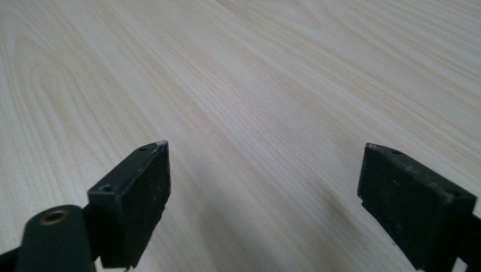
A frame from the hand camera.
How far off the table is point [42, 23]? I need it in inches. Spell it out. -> zero inches
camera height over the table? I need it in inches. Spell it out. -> five inches
